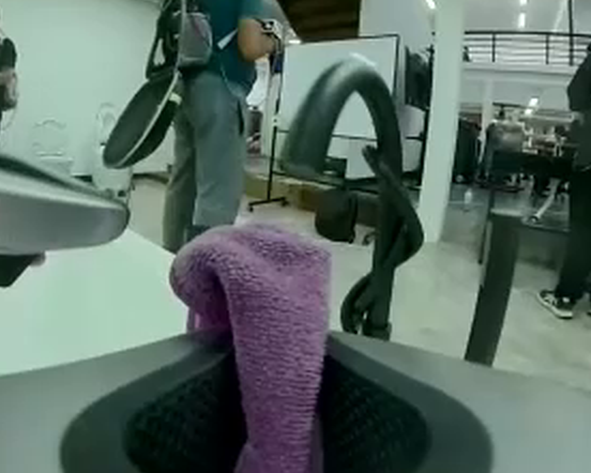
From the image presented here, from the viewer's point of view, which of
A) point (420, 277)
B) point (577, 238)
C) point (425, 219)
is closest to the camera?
point (577, 238)

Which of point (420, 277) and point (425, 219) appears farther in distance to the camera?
point (425, 219)

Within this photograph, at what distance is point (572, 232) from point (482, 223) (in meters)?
1.057

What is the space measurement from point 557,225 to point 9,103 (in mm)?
4200

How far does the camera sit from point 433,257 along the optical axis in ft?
7.734

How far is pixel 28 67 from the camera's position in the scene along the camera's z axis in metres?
2.568

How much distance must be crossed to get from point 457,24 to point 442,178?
4.341ft

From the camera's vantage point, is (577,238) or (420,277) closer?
(577,238)

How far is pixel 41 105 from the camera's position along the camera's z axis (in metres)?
2.833

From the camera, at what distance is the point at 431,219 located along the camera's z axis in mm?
2698

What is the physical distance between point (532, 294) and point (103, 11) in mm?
5001

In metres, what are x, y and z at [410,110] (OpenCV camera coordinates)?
(1.421, -1.506, 3.634)

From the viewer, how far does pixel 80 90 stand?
122.68 inches

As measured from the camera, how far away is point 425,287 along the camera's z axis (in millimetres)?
1927

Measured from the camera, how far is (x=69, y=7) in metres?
2.622

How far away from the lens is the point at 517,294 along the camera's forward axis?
1.803 m

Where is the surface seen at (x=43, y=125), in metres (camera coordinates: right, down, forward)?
(-2.617, -1.043, 2.697)
